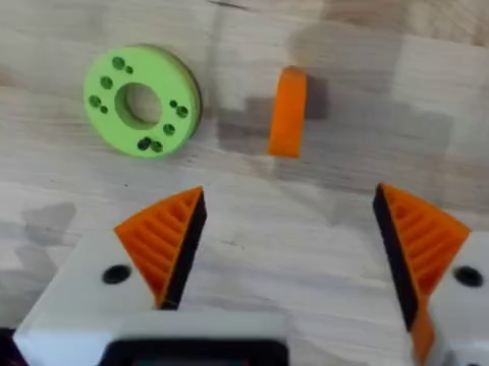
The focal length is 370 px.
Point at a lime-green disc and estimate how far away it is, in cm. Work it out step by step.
Position in the image: (145, 65)
Edge pixels: (85, 101), (200, 101)
Size in pixels = 200 - 85 = 115 px
Real size ≈ 9.1 cm
Distance from the camera = focal length · real size / size in pixels = 370 · 9.1 / 115 = 29.3 cm
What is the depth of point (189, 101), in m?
0.291
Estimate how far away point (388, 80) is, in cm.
29.5
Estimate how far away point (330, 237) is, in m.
0.358
